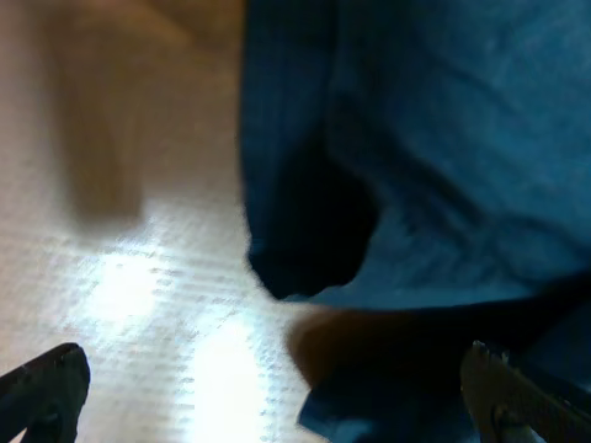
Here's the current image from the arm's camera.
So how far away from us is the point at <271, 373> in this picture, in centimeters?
Approx. 17.1 centimeters
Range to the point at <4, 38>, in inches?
Approx. 4.4 inches
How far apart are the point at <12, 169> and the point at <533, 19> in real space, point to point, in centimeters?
Approx. 19.0 centimeters
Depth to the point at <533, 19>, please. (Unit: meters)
Approx. 0.150 meters
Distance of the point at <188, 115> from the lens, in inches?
Approx. 5.2 inches
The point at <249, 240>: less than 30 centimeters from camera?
Yes
